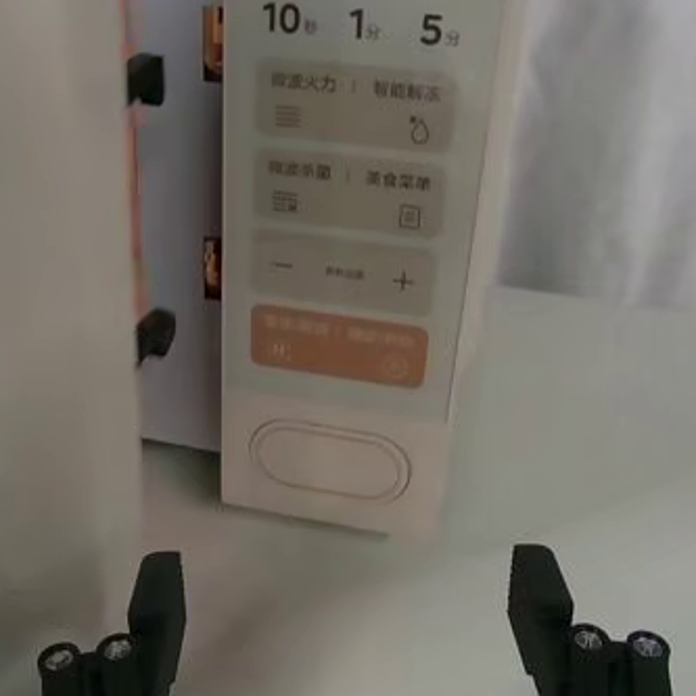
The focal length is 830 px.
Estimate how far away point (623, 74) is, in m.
0.558
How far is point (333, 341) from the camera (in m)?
0.270
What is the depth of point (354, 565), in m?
0.304
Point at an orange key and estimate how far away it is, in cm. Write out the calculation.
Position in the image: (341, 350)
Edge pixels: (250, 332), (426, 359)
Apparent size = sqrt((426 - 250)^2 + (359 - 332)^2) = 178 px
True size ≈ 5.9 cm
Depth = focal length * true size / apparent size = 830 * 5.9 / 178 = 27.5 cm
